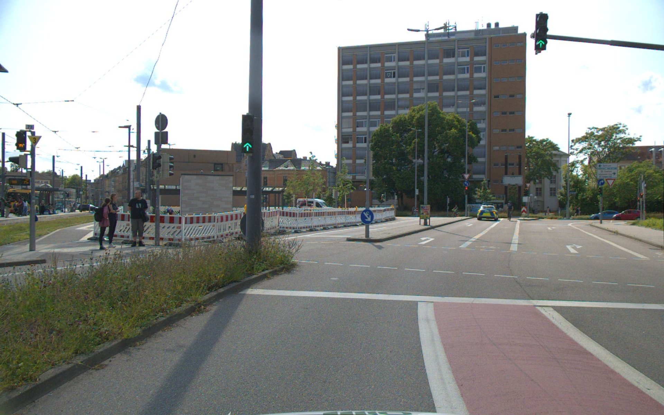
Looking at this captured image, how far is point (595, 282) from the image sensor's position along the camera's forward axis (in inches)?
467

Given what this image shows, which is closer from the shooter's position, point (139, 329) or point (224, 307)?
point (139, 329)

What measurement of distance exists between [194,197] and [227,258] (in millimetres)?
21334

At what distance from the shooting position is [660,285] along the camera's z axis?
38.1 feet

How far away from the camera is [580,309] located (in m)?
8.68

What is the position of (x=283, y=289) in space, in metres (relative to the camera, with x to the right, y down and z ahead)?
(-0.92, 1.40, 9.61)

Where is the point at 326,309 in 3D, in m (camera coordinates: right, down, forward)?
(-0.15, 1.42, 7.92)

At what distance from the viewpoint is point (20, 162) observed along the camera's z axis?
55.3 feet

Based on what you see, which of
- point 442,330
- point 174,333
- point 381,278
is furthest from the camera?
point 381,278

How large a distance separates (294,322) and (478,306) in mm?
3153

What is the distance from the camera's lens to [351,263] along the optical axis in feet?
46.5

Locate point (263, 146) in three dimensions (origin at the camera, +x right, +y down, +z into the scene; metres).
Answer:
(-1.67, -1.25, 12.65)

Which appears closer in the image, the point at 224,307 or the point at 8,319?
the point at 8,319

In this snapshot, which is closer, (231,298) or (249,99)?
(231,298)

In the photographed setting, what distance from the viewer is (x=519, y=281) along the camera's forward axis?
11.7 metres

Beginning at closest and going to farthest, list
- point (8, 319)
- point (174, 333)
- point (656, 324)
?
point (8, 319) → point (174, 333) → point (656, 324)

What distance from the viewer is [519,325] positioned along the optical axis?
7269 mm

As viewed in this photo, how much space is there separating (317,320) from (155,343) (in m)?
2.17

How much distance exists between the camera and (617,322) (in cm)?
771

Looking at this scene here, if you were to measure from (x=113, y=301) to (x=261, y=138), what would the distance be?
633 cm

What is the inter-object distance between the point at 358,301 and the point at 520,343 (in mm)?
2975

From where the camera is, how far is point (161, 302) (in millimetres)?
6618

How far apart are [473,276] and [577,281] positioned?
216 cm
